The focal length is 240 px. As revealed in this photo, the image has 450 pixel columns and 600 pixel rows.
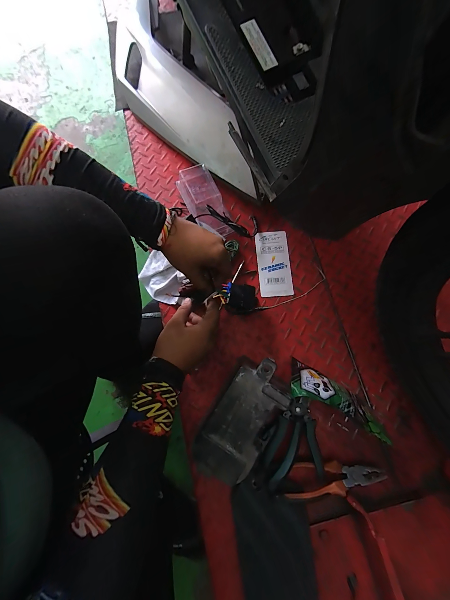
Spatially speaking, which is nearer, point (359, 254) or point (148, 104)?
point (359, 254)

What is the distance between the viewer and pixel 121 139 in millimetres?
810

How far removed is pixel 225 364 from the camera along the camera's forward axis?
1.624ft

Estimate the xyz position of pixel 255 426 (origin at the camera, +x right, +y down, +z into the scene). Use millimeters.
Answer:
(46, 191, 367)

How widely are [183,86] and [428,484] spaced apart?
93.6cm

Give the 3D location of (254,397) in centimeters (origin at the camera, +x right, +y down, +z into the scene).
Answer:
(4.4, 14.8, 37.1)

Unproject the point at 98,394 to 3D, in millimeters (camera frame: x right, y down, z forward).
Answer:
(-316, 236, 609)

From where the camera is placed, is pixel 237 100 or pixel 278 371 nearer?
pixel 237 100

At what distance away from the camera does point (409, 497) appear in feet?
1.39

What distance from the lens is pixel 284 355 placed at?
0.48 m

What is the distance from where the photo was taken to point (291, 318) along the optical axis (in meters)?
0.50

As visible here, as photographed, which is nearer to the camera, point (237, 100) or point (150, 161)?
point (237, 100)

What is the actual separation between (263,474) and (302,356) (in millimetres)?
220

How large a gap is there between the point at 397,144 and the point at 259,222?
1.374ft

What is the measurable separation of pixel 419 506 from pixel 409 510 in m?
0.02

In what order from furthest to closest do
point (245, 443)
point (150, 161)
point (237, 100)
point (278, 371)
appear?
point (150, 161), point (278, 371), point (245, 443), point (237, 100)

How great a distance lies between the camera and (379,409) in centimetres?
46.1

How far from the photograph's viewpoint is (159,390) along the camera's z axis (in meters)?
0.34

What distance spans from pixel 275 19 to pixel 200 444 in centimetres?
59.4

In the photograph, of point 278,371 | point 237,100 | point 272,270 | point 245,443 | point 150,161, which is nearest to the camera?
point 237,100

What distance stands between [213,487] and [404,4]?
0.56m

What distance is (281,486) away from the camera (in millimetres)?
404

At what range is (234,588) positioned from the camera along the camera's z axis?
1.274ft
